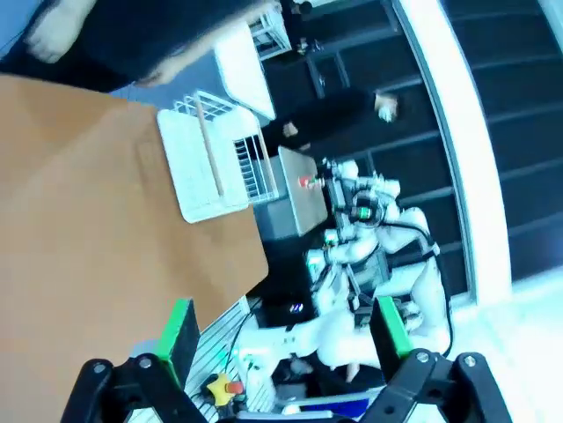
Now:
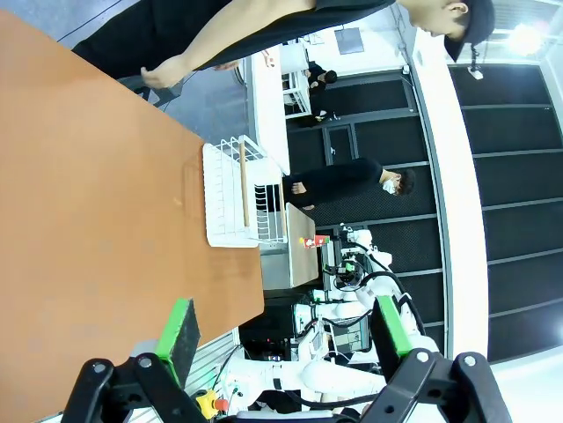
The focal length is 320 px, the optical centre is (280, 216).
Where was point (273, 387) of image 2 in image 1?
[290, 353]
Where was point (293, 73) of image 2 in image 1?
[264, 13]
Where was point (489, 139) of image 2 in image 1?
[483, 49]
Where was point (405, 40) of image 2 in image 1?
out of view
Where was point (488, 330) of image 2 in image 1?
[509, 248]
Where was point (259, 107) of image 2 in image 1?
[224, 55]
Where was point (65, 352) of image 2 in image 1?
[40, 393]
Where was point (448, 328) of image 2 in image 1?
[467, 247]
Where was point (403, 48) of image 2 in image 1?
out of view
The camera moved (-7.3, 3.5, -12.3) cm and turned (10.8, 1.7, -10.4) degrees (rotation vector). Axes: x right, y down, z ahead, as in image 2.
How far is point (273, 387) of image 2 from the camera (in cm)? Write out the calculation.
In image 1: (290, 353)
Lens distortion: too large to triangulate
Depth ≈ 106.4 cm
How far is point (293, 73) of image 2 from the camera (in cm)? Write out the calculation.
In image 1: (264, 13)
Lens distortion: too large to triangulate
Depth ≈ 341.2 cm
